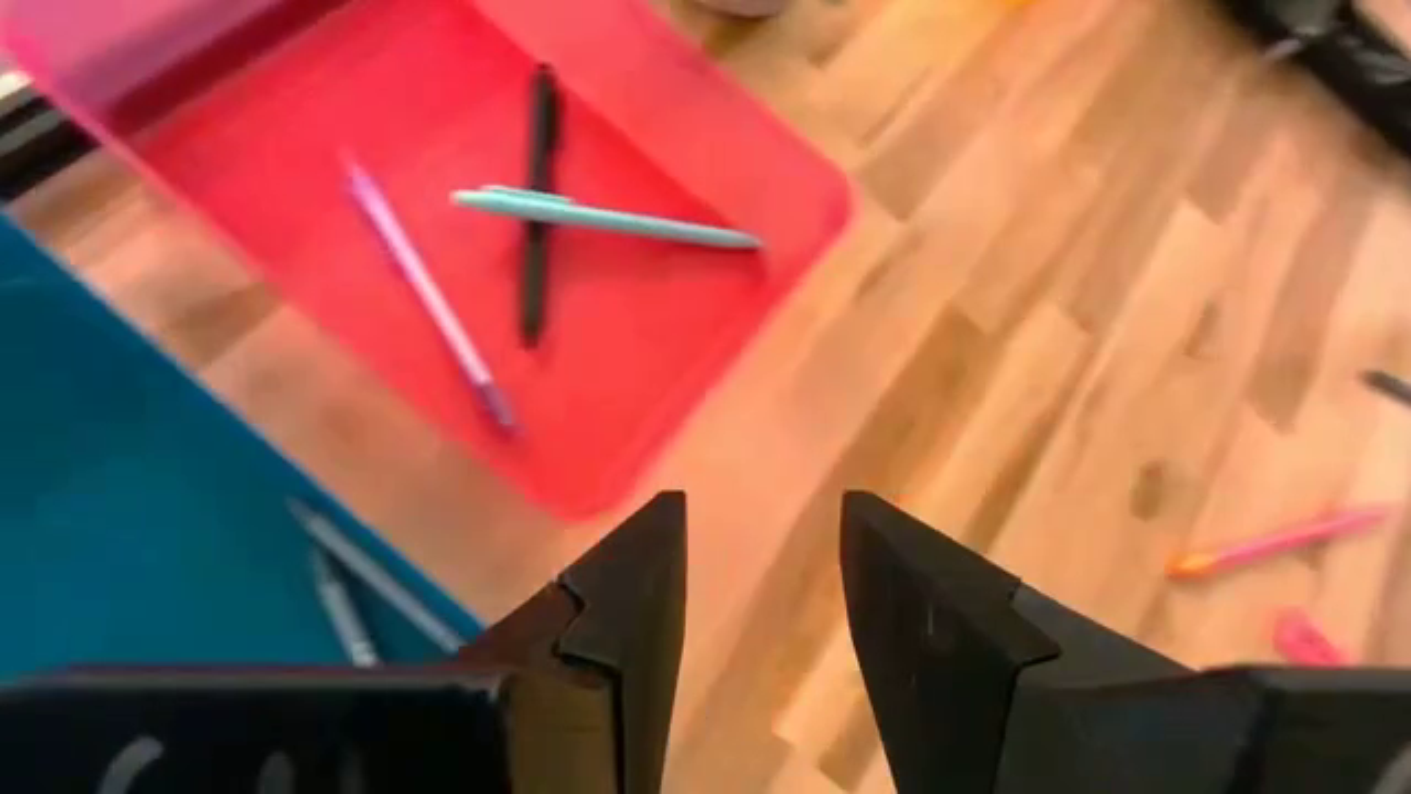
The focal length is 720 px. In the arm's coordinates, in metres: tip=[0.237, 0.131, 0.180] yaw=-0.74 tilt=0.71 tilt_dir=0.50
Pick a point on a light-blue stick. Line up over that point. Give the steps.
Light-blue stick: pixel (532, 206)
Spot straight below the gripper: (605, 596)
Gap right in the picture ≈ -0.043 m
Gap up in the picture ≈ 0.163 m
Picture right, in the arm's axes = (cos(yaw), sin(yaw)) = (cos(-0.74), sin(-0.74)) = (0.738, -0.674)
Picture up, in the arm's axes = (-sin(yaw), cos(yaw)) = (0.674, 0.738)
Move = gap right * picture right + gap up * picture up = -0.043 * (0.738, -0.674) + 0.163 * (0.674, 0.738) = (0.078, 0.149) m
Goal = tip + move = (0.237, 0.131) + (0.078, 0.149) = (0.315, 0.280) m
Distance to move = sqrt(0.078^2 + 0.149^2) = 0.168 m
Already lined up (within 0.02 m)? 0.168 >= 0.02, so no
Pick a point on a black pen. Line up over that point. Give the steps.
Black pen: pixel (545, 84)
Spot straight below the gripper: (605, 596)
Gap right in the picture ≈ -0.042 m
Gap up in the picture ≈ 0.238 m
Picture right, in the arm's axes = (cos(yaw), sin(yaw)) = (cos(-0.74), sin(-0.74)) = (0.738, -0.674)
Picture up, in the arm's axes = (-sin(yaw), cos(yaw)) = (0.674, 0.738)
Move = gap right * picture right + gap up * picture up = -0.042 * (0.738, -0.674) + 0.238 * (0.674, 0.738) = (0.129, 0.204) m
Goal = tip + move = (0.237, 0.131) + (0.129, 0.204) = (0.366, 0.335) m
Distance to move = sqrt(0.129^2 + 0.204^2) = 0.241 m
Already lined up (within 0.02 m)? 0.241 >= 0.02, so no
